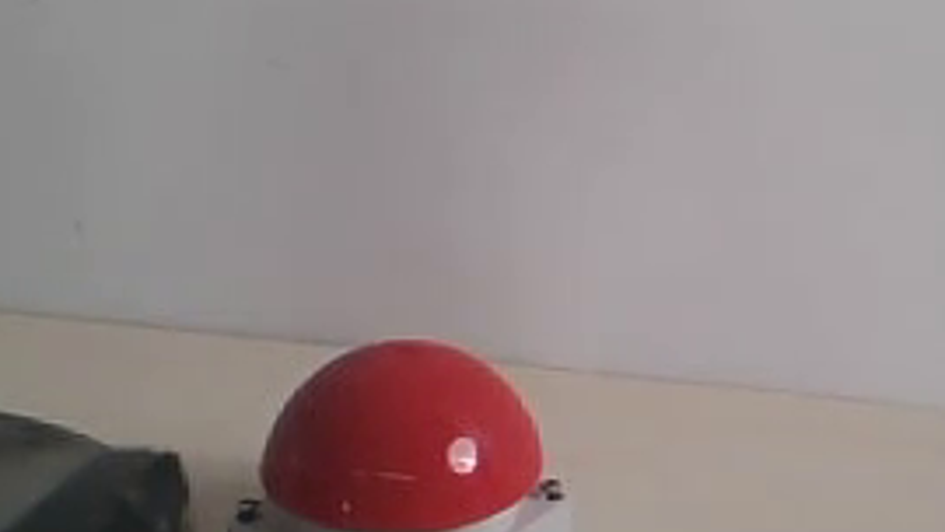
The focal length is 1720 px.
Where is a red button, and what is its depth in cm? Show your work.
Pixel: (407, 435)
Endpoints: (271, 437), (537, 437)
Size in pixels = 537 − 271 = 266 px
Actual size ≈ 8.4 cm
Depth = focal length × actual size / size in pixels = 1720 × 8.4 / 266 = 54.3 cm
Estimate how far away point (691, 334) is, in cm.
71.2
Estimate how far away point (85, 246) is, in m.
0.757
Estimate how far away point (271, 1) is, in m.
0.705
